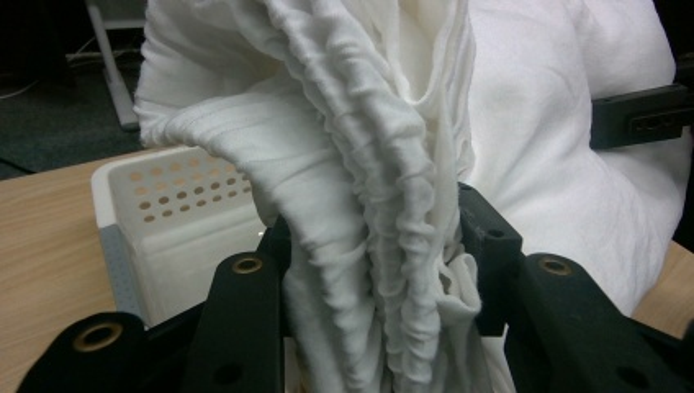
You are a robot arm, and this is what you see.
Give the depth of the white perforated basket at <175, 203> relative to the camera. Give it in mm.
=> 312
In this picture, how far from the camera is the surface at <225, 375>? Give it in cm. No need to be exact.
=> 5
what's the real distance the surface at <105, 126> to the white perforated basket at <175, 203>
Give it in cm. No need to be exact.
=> 137
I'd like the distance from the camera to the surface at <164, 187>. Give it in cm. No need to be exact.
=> 30
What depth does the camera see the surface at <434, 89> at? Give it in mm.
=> 78
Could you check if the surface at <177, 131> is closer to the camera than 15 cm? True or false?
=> True
